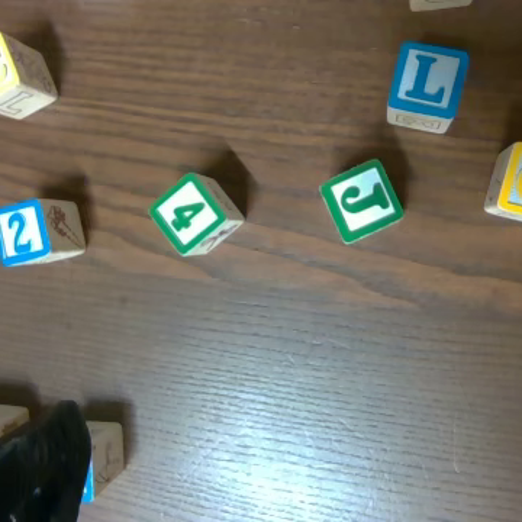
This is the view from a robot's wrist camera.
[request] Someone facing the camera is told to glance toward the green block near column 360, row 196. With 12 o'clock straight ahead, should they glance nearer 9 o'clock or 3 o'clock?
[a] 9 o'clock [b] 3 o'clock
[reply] a
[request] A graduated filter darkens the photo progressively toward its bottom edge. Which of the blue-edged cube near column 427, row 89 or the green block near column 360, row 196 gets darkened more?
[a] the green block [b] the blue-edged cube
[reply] a
